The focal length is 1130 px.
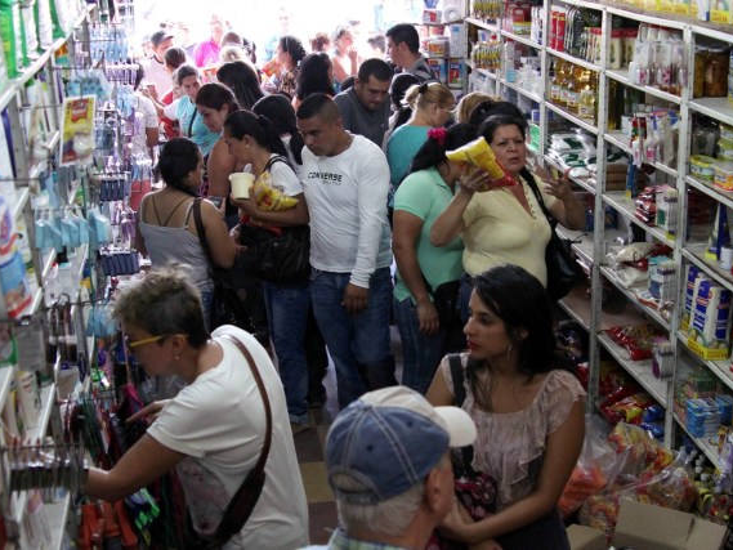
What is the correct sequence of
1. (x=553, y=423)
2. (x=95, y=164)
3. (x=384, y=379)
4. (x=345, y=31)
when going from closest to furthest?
(x=553, y=423), (x=95, y=164), (x=384, y=379), (x=345, y=31)

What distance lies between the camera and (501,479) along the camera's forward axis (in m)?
2.99

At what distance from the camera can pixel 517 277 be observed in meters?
3.00

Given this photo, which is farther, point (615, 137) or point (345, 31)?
point (345, 31)

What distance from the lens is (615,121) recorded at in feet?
18.6

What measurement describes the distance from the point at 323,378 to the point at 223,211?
4.00 feet

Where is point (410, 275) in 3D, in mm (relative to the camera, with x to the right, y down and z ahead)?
(181, 0, 4681)

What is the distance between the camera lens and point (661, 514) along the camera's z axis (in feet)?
14.2

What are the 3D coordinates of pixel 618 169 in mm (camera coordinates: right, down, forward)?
(1270, -531, 5713)

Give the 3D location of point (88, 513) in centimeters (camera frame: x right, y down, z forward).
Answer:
(-88, 76, 360)

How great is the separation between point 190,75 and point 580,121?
3.18 m

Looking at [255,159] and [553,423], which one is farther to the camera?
[255,159]

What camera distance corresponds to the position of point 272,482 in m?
2.97

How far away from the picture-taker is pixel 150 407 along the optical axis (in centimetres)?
336

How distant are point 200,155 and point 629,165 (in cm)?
211

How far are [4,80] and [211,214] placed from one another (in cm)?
234

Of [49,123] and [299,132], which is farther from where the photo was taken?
[299,132]

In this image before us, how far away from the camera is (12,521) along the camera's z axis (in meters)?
2.24

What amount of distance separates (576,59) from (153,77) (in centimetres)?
492

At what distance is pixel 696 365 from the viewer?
194 inches

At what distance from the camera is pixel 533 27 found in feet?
22.8

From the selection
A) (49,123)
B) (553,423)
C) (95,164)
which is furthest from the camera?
(95,164)

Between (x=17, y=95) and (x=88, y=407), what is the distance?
1017 mm
